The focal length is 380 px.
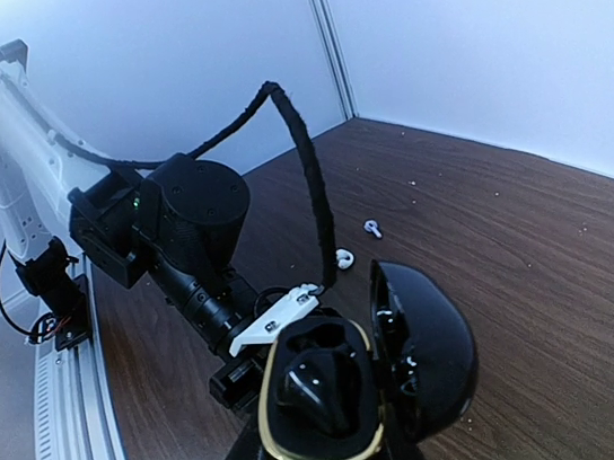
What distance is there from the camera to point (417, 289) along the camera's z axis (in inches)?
3.64

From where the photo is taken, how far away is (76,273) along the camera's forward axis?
2.215 ft

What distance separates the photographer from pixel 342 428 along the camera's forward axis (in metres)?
0.066

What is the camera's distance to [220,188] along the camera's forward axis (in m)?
0.239

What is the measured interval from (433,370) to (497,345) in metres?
0.292

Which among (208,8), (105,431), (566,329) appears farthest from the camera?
(208,8)

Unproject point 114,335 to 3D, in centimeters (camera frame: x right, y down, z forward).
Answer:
(-27.3, 15.2, 48.5)

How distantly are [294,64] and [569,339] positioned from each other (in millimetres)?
807

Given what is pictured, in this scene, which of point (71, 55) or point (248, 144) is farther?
point (248, 144)

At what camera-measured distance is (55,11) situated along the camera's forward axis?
538mm

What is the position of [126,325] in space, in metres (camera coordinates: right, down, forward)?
(-0.258, 0.138, 0.498)

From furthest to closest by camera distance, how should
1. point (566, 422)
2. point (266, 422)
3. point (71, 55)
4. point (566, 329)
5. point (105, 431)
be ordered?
point (71, 55) > point (105, 431) > point (566, 329) > point (566, 422) > point (266, 422)

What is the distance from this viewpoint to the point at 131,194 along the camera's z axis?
0.288 metres

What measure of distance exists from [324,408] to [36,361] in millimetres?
614

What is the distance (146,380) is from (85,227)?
0.223 m

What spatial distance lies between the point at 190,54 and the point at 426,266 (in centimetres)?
63.3

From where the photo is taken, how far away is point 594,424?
216mm

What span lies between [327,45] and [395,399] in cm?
94.1

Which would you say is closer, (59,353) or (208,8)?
(59,353)

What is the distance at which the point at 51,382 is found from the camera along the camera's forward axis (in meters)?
0.428

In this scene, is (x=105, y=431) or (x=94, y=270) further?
(x=94, y=270)

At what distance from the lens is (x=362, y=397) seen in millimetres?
74

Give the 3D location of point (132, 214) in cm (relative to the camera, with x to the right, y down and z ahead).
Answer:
(-13.7, -1.1, 28.1)
